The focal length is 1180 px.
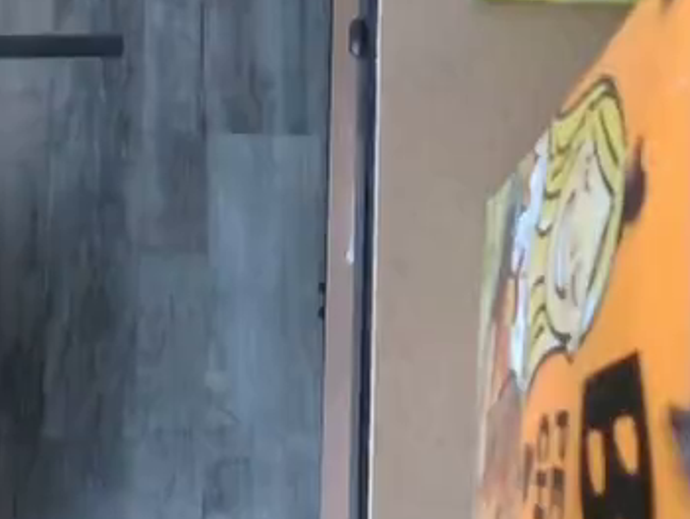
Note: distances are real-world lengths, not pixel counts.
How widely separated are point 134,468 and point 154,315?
121 mm

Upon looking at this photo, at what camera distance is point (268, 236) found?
3.203 ft

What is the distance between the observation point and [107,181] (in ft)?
3.214

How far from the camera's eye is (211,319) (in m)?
0.966

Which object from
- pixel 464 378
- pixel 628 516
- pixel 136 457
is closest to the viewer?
pixel 628 516

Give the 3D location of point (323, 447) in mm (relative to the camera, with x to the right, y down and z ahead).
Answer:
(-16, 142, 898)

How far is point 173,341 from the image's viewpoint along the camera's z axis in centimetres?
96.3

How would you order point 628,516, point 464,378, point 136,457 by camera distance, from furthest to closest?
point 136,457, point 464,378, point 628,516

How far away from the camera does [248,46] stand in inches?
39.28

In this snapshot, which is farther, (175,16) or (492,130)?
(175,16)

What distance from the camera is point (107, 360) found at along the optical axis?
37.79 inches

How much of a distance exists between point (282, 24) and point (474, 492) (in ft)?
2.637

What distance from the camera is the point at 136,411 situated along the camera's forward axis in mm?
954

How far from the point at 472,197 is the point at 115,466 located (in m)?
0.744

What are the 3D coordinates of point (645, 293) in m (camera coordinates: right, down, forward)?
(0.030, 0.003, 0.116)

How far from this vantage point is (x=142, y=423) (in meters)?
0.953

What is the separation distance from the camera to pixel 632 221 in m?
0.122

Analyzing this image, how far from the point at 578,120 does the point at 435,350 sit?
0.101 meters

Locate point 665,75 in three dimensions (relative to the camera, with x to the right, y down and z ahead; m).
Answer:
(0.031, -0.018, 0.114)

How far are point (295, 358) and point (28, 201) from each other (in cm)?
24.8

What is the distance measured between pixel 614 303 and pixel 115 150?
0.888 metres

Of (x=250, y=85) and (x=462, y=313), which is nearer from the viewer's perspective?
(x=462, y=313)
